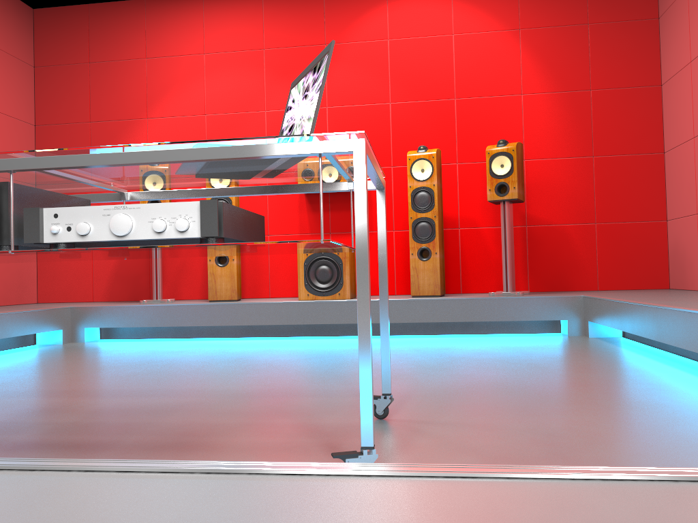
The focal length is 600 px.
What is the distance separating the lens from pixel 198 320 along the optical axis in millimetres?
4056

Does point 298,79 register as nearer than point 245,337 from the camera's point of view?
Yes

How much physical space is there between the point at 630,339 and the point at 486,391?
5.97ft

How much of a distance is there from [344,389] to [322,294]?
6.51 feet

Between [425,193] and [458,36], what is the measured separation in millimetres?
1410

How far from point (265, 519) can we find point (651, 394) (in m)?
1.88

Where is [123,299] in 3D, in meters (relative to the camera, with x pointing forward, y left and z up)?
(4.97, 1.85, -0.31)

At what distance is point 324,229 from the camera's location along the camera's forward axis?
4.76 metres

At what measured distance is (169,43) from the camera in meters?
4.96

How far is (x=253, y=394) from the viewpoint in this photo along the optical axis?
2121 millimetres

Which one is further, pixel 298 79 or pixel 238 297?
pixel 238 297

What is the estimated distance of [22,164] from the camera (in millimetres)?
1275

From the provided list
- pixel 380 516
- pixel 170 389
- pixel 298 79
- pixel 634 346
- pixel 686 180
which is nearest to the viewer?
pixel 380 516

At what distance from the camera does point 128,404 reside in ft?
6.60

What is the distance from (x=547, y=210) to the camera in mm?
4536

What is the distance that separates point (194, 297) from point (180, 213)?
3.74 meters

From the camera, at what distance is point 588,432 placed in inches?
59.3

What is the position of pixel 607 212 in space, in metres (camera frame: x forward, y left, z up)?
(4.48, -1.92, 0.37)

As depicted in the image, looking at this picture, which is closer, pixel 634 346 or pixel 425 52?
pixel 634 346

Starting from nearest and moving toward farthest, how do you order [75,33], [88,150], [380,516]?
1. [380,516]
2. [88,150]
3. [75,33]

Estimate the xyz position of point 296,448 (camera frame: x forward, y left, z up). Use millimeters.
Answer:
(1437, 126, -445)

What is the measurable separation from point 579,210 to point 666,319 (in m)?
2.21

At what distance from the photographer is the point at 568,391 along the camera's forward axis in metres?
2.03
